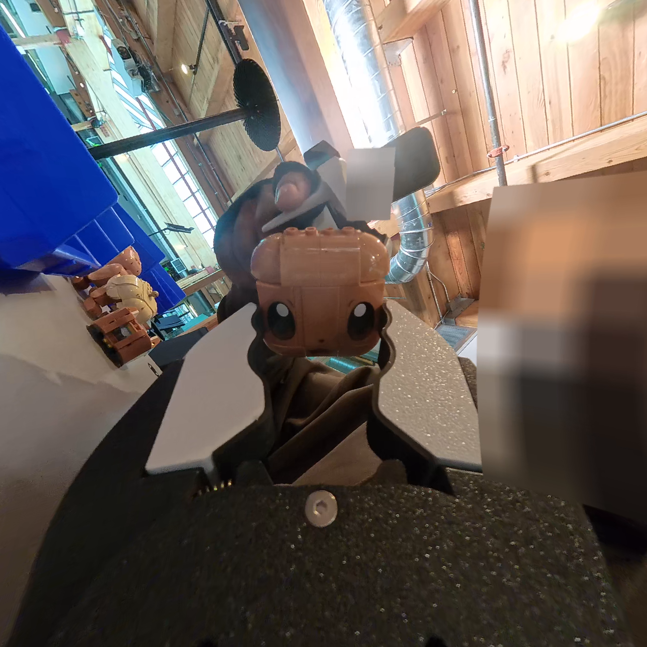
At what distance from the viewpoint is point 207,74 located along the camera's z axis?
4071 mm

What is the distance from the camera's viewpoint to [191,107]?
192.19 inches

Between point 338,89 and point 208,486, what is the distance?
9.299 ft

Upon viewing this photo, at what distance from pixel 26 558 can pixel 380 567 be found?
0.439 ft

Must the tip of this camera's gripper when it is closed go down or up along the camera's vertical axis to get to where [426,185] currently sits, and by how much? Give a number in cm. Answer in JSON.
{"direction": "up", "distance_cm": 10.9}

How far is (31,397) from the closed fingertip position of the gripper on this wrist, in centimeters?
17.3

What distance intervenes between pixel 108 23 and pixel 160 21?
44.70 inches

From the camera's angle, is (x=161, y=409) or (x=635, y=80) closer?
(x=161, y=409)

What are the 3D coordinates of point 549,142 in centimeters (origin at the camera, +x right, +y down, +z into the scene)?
(153.6, -123.2, 184.3)

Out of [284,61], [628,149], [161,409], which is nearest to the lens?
[161,409]

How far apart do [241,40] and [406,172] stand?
4.37m

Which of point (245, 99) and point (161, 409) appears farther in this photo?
point (245, 99)

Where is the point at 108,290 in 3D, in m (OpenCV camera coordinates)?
(-0.304, -0.047, 0.384)

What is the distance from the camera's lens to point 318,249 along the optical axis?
0.11 meters

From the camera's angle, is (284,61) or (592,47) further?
(284,61)

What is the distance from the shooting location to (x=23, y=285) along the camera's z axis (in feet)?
0.80

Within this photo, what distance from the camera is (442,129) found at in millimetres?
2302

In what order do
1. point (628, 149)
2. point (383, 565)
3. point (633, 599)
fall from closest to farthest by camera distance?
point (383, 565) < point (633, 599) < point (628, 149)

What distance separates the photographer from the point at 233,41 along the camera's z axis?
3039 mm

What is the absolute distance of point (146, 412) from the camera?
72 mm

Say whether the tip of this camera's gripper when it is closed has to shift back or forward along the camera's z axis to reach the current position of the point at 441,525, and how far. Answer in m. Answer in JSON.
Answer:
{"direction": "back", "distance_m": 0.097}

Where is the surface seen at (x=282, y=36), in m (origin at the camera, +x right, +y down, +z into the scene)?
(-0.306, -2.126, 2.014)

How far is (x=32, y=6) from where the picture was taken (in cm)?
433.0

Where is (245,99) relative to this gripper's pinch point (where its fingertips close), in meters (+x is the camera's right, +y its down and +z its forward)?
(-0.428, -1.225, 1.350)

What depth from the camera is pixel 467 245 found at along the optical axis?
2.68 m

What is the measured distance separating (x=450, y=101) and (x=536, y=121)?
0.66 meters

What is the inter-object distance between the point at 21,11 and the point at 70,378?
7960 millimetres
